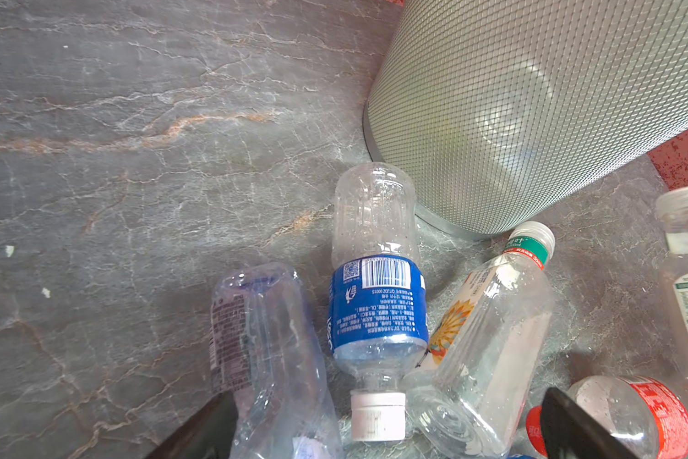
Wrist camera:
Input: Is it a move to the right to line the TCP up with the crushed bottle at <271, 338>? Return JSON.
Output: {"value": false}
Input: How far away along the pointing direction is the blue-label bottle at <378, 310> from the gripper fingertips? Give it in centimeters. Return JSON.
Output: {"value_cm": 7.5}
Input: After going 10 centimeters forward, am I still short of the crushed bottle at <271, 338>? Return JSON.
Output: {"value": false}
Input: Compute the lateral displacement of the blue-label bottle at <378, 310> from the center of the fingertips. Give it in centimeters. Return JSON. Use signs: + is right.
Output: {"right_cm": -0.4}
